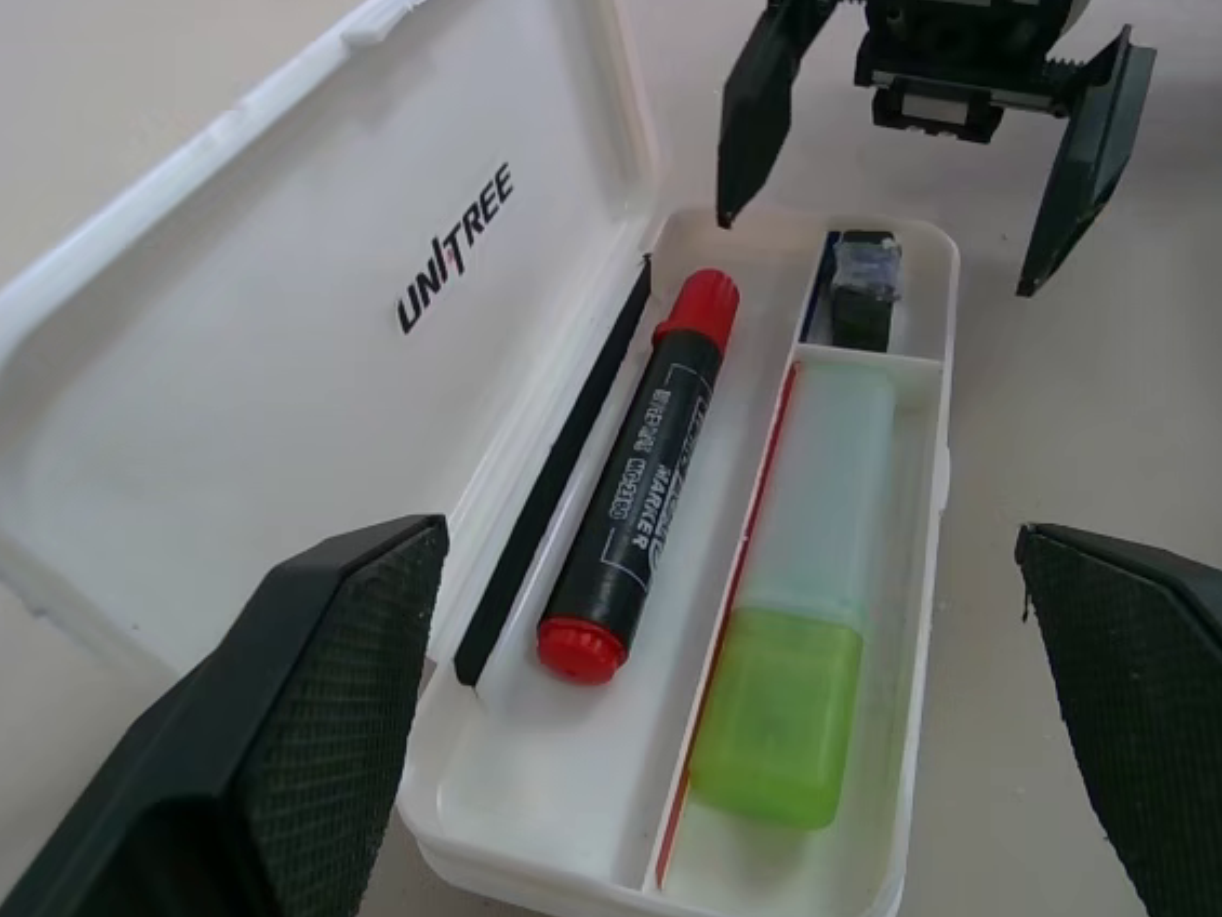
Question: Report the depth value at the red marker. Answer in a sentence.
Answer: The estimated depth of the red marker from the camera is 19.0 centimeters.

Question: open gripper how much for the green highlighter? Answer in a sentence.
Answer: The green highlighter is roughly 2.7 centimeters across.

